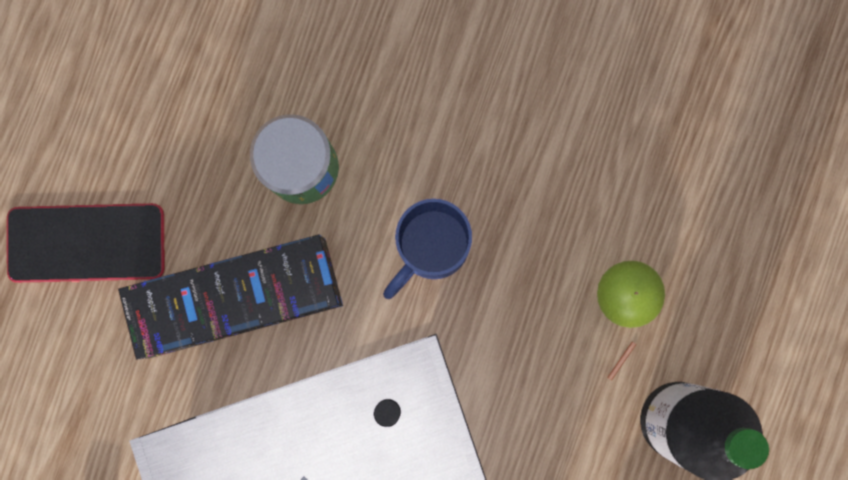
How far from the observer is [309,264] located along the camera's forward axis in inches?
49.15

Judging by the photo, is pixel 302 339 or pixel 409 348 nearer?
pixel 409 348

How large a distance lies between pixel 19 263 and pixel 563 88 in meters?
0.567

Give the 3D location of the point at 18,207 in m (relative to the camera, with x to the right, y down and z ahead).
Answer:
(-0.402, -0.032, 1.318)

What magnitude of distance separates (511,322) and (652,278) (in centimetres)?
14.7

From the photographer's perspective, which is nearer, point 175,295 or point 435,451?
point 435,451

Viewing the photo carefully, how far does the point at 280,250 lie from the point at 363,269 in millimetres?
103

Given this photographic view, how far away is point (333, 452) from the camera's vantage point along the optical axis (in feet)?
3.469

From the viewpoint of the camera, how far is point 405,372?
1061 mm

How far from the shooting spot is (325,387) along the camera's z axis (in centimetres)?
106.1

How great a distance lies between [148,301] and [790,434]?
0.634 metres

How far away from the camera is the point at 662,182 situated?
1318 mm

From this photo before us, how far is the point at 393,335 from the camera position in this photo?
1.312m

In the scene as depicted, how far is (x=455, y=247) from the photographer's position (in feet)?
4.307

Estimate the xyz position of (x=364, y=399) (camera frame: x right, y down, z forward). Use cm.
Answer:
(-4.7, 12.7, 106.0)

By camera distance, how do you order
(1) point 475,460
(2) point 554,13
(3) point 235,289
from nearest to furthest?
(1) point 475,460 → (3) point 235,289 → (2) point 554,13

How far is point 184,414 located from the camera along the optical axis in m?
1.310
